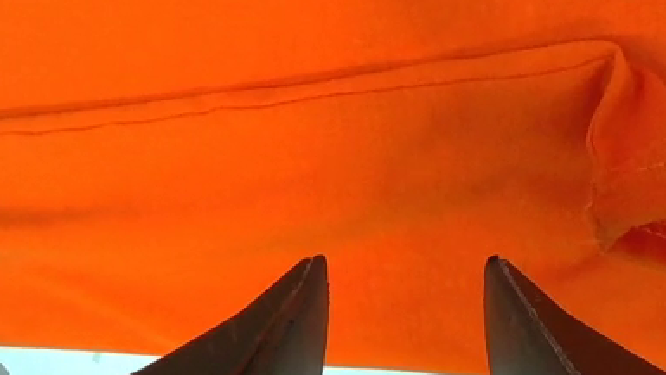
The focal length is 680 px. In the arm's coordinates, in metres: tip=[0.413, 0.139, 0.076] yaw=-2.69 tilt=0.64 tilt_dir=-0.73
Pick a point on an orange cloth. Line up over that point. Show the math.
Orange cloth: pixel (191, 31)
Where the gripper would land: (459, 197)
Gap right in the picture ≈ -0.085 m
Gap up in the picture ≈ 0.048 m
Picture right, in the arm's axes = (cos(yaw), sin(yaw)) = (cos(-2.69), sin(-2.69)) = (-0.900, -0.436)
Picture up, in the arm's axes = (-sin(yaw), cos(yaw)) = (0.436, -0.900)
Move = gap right × picture right + gap up × picture up = -0.085 × (-0.900, -0.436) + 0.048 × (0.436, -0.900) = (0.097, -0.006) m
Target = tip + move = (0.413, 0.139) + (0.097, -0.006) = (0.510, 0.133) m
Length of the move = √(0.097² + (-0.006)²) = 0.097 m
Lined up already (within 0.02 m)? 0.097 ≥ 0.02, so no
